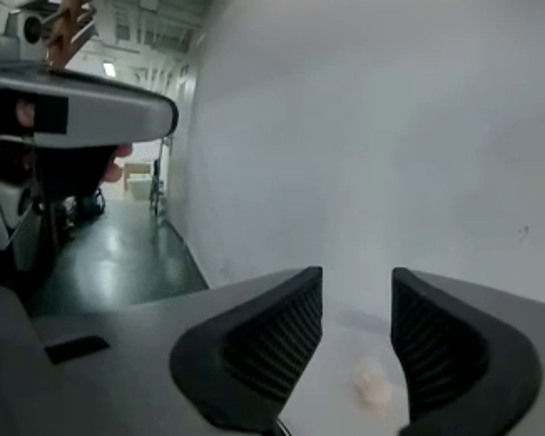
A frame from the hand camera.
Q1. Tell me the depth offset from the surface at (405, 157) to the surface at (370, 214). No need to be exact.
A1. Close to 102mm.

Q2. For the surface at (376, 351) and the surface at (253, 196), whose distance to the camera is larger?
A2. Looks like the surface at (253, 196).

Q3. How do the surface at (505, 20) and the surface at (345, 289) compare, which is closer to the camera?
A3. I'd say the surface at (505, 20).

